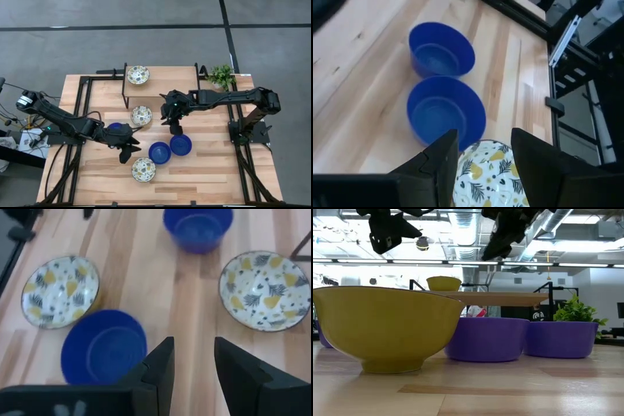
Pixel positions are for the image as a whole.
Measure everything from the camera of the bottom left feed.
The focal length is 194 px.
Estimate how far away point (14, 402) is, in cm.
3.6
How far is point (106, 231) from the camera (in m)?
0.388
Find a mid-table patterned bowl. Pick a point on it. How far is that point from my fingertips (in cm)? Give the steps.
Where the fingertips would meet: at (194, 342), depth ≈ 10.9 cm
Mid-table patterned bowl: at (266, 290), depth ≈ 30.0 cm
Forward = object depth − fingertip depth = 30.0 − 10.9 = 19.1 cm
Right of the fingertips ≈ 12.9 cm
Down from the fingertips ≈ -4.9 cm
Straight-line distance = √(forward² + right² + down²) = √(19.1² + 12.9² + (-4.9)²) = 23.6 cm
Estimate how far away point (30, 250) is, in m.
0.386
